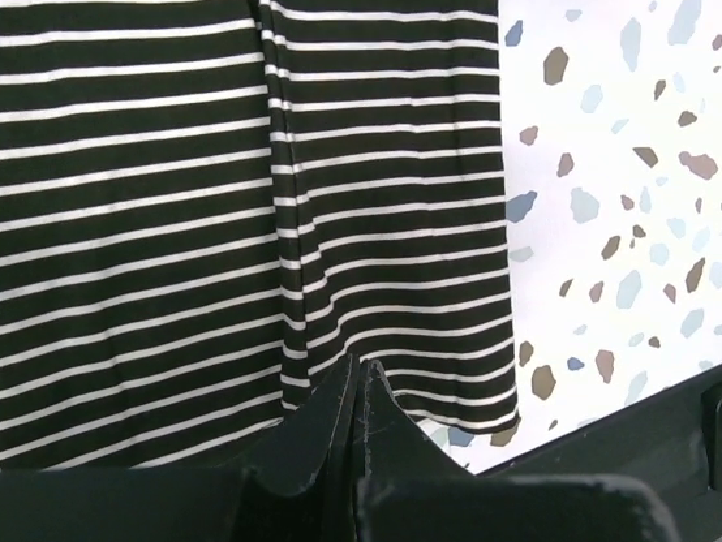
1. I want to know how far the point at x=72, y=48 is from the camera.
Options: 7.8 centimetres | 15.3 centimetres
15.3 centimetres
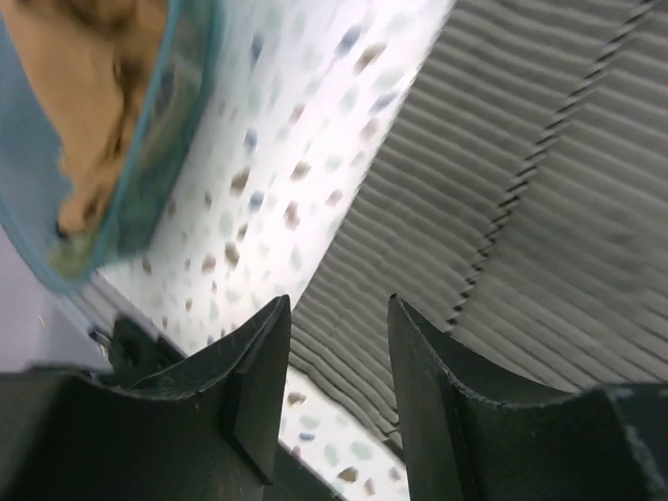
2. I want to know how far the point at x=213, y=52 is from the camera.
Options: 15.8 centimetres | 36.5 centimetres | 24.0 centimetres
36.5 centimetres
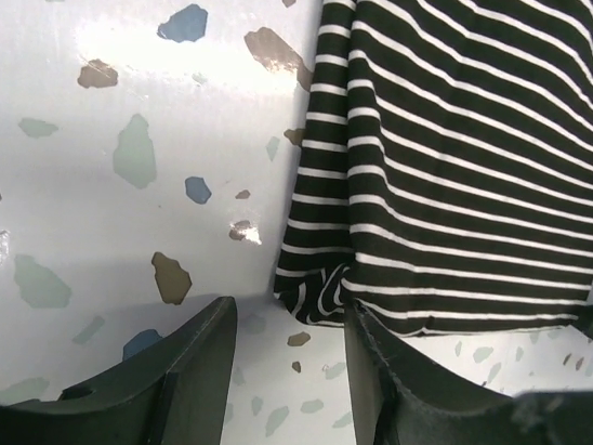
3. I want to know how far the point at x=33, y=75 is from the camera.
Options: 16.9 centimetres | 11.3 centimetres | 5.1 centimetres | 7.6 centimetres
11.3 centimetres
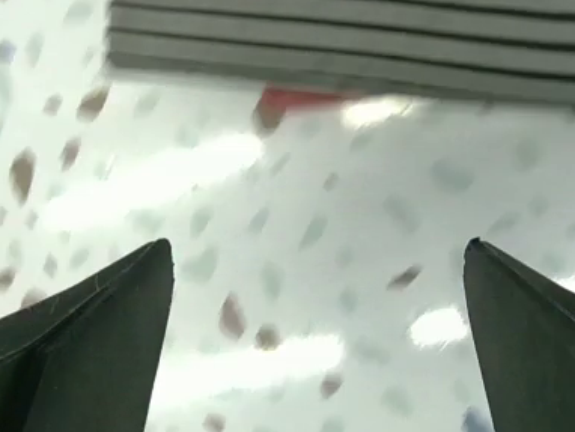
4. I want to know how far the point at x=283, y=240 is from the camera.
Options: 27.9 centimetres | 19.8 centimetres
27.9 centimetres
